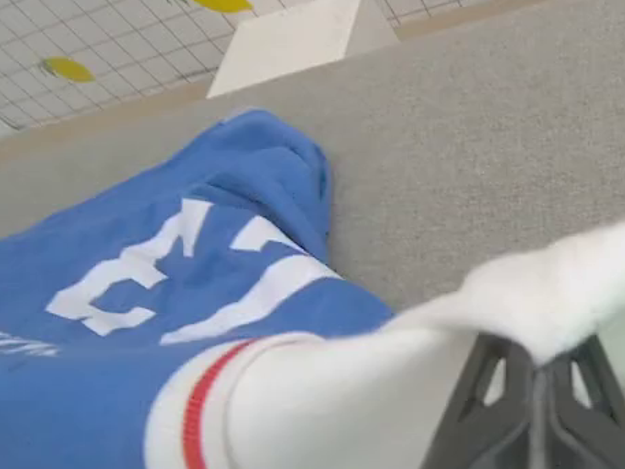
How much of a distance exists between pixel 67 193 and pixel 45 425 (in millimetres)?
401

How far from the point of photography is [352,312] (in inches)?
11.00

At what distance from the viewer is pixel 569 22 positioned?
0.370m

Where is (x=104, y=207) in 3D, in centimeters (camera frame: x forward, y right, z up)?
(41.5, -10.8, 1.5)

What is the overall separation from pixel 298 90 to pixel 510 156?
185mm

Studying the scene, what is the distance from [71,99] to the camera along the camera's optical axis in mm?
1332

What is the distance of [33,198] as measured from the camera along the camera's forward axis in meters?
0.566

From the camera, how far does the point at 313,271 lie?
0.986ft

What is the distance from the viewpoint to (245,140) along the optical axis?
1.311ft

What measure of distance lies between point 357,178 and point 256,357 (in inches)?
9.84

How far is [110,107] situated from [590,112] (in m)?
1.127

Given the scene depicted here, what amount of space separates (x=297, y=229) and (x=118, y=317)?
8.6 centimetres

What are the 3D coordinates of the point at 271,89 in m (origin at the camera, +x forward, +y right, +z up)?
(0.487, -0.024, 0.098)

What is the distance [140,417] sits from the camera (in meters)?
0.145

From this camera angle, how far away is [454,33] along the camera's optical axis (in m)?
0.422

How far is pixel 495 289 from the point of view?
0.325 ft

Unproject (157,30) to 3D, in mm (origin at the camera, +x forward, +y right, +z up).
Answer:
(1145, -223, 311)
